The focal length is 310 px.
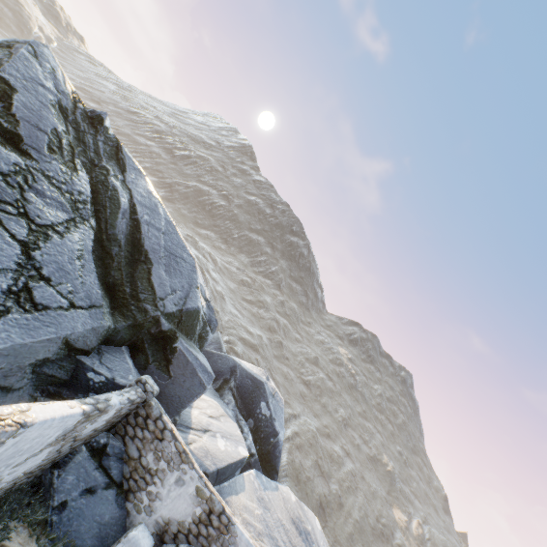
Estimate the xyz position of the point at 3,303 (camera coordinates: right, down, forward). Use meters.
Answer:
(-6.10, 0.69, 7.11)

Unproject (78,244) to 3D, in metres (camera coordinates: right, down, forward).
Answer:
(-5.93, -0.87, 9.53)

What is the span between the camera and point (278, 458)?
17439 mm

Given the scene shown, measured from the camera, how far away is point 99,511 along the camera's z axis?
27.3 feet

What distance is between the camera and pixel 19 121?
9.41 m

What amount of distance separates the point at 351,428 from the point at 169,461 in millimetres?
57719

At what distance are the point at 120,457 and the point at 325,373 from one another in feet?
205

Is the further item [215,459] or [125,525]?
[215,459]

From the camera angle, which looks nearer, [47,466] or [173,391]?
[47,466]

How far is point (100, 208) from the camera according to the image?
37.7 ft

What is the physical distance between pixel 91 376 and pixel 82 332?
204cm

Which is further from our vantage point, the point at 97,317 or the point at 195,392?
the point at 195,392

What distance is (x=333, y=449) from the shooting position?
149 ft

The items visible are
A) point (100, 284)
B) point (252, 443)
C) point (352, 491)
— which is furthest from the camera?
point (352, 491)

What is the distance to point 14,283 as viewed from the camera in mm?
7509

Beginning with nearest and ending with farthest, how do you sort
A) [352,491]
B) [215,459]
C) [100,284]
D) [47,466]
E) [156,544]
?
1. [47,466]
2. [156,544]
3. [100,284]
4. [215,459]
5. [352,491]

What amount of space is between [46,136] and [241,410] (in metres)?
15.6

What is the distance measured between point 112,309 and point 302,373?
169 feet

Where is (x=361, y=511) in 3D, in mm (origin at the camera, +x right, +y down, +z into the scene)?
(11073, 29850, 38832)

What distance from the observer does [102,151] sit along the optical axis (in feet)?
41.2

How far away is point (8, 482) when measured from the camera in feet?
21.5

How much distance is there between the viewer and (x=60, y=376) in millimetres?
9264

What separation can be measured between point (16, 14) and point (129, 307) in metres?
113
